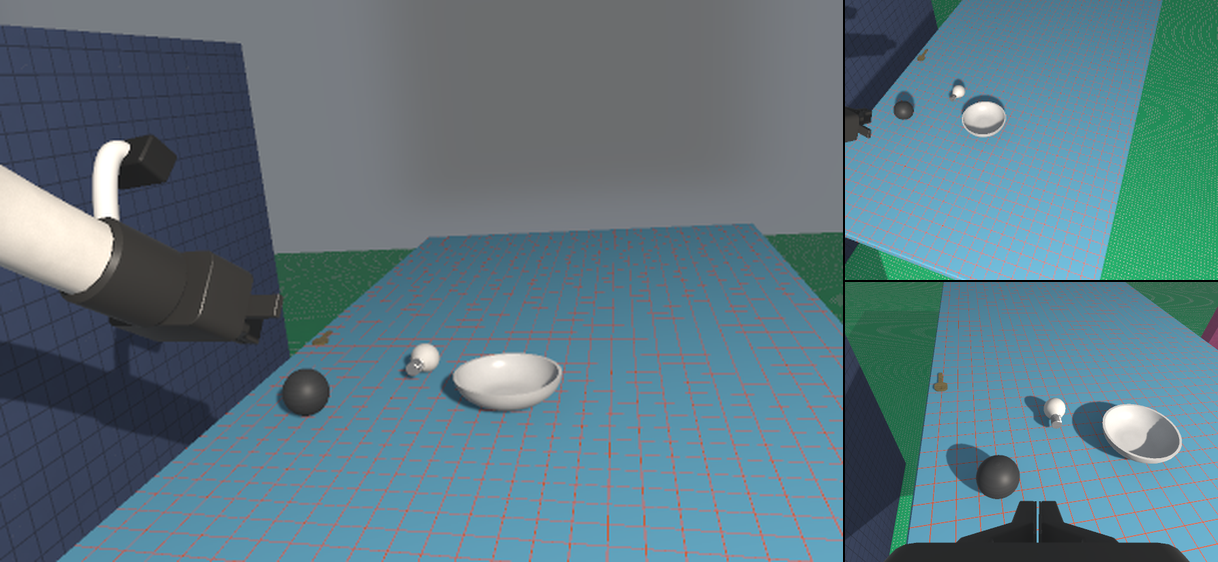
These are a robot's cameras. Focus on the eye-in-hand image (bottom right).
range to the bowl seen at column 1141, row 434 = 334 millimeters
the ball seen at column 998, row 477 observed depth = 232 millimeters
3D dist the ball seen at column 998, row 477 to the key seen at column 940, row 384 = 213 millimeters
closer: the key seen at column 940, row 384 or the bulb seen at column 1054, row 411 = the bulb
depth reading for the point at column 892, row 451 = 1185 millimeters
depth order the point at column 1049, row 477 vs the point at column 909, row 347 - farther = the point at column 909, row 347
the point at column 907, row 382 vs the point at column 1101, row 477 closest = the point at column 1101, row 477
